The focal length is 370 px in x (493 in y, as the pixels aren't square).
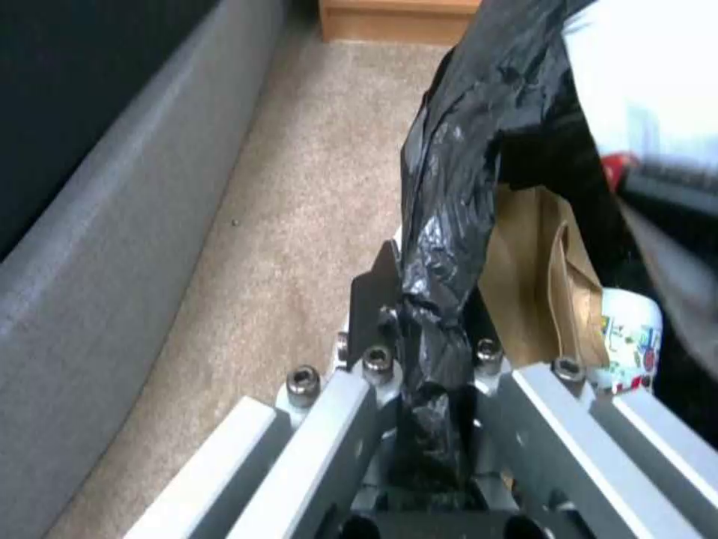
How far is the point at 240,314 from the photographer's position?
0.470 metres

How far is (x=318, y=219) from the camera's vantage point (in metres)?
0.527

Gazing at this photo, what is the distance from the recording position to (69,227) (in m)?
0.328

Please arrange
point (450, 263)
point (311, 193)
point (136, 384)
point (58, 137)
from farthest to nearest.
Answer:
point (311, 193) > point (136, 384) > point (58, 137) > point (450, 263)

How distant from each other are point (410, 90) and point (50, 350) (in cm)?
57.7

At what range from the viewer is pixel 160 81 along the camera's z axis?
42.8 centimetres

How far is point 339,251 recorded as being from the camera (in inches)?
19.49

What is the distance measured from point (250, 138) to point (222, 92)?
0.333 feet

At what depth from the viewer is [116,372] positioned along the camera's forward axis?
390 mm

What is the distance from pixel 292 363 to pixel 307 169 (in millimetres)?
257

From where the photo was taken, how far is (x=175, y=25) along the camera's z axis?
441 millimetres

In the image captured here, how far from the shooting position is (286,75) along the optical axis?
0.725m

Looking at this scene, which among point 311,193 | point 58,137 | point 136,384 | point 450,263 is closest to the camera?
point 450,263

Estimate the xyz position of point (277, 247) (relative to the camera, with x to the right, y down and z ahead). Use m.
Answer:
(-0.113, -0.027, 0.514)

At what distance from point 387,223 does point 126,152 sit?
31.4cm

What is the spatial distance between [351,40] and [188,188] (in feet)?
1.506

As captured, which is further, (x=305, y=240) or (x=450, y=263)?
(x=305, y=240)

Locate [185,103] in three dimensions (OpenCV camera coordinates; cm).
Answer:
(-21.5, -15.9, 45.5)

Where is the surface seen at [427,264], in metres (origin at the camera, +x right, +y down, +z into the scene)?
(0.020, -0.002, 0.103)

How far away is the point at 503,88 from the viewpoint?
0.355ft

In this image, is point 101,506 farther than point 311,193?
No

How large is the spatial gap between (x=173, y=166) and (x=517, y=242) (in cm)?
41.3

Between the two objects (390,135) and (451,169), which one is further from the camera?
(390,135)
